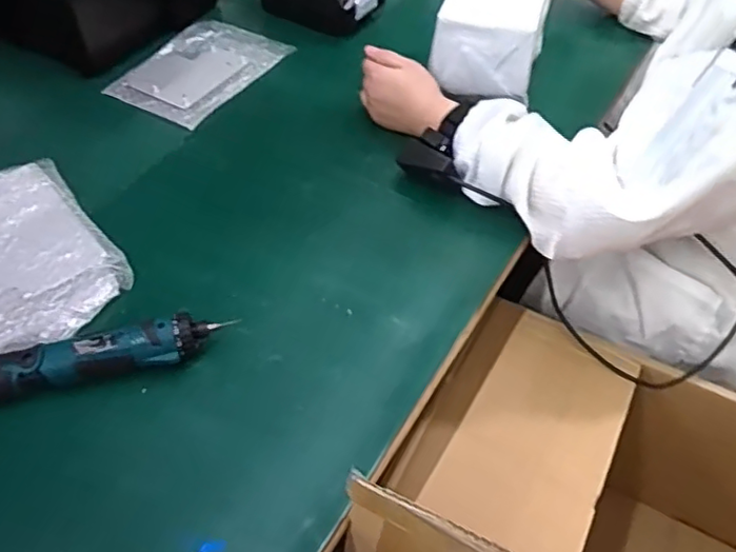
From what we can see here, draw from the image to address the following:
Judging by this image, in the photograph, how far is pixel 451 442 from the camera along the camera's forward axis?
0.62 metres

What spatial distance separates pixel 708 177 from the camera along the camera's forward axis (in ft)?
1.70

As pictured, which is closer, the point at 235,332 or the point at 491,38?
the point at 235,332

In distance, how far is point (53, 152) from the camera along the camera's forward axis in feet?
2.35

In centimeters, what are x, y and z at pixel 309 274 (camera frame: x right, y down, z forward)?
(-5.8, -0.2, 60.9)

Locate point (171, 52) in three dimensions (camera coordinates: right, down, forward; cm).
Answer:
(-27.1, -30.8, 84.4)

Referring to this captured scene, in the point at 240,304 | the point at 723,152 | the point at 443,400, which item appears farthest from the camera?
the point at 443,400

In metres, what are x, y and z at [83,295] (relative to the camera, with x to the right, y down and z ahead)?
(-0.262, 0.018, 0.559)

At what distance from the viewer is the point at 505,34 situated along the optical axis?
67.1 centimetres

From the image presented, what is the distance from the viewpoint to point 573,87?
859 mm

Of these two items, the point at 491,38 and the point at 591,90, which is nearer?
the point at 491,38

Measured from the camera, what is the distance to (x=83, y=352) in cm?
49.7

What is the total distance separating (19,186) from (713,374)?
30.50 inches

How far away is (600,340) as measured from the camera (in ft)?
2.36

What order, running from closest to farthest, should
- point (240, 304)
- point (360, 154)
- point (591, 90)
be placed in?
1. point (240, 304)
2. point (360, 154)
3. point (591, 90)

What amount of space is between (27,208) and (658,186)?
598 mm

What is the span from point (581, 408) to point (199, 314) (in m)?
0.40

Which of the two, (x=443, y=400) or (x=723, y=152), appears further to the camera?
(x=443, y=400)

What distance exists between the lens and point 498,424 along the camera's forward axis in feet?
2.10

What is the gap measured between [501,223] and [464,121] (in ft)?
0.37

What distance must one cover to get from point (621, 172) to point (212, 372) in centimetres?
40.4

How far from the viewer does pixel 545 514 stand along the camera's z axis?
58.8 cm

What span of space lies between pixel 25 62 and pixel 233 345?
0.54 m
